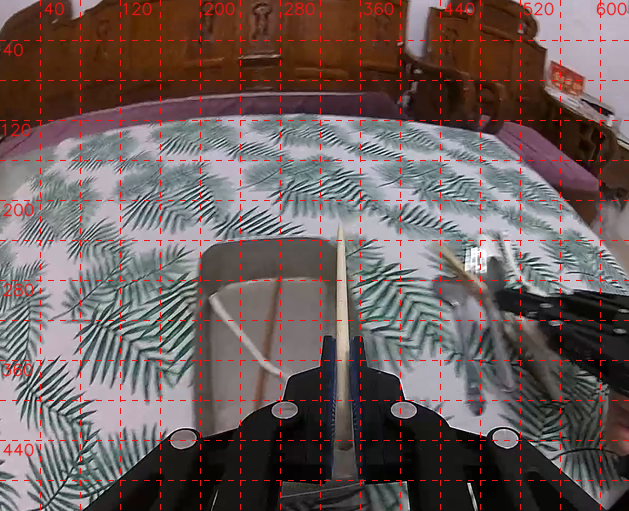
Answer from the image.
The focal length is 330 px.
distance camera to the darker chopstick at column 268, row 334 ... 27.8 cm
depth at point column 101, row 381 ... 22.7 cm
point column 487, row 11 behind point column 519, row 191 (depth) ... 50.7 cm
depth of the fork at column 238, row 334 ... 27.2 cm
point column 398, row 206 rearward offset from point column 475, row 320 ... 13.8 cm
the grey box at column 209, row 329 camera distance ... 27.6 cm
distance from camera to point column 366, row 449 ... 6.3 cm
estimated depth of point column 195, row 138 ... 56.9 cm
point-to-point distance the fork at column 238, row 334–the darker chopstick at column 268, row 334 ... 2.6 cm
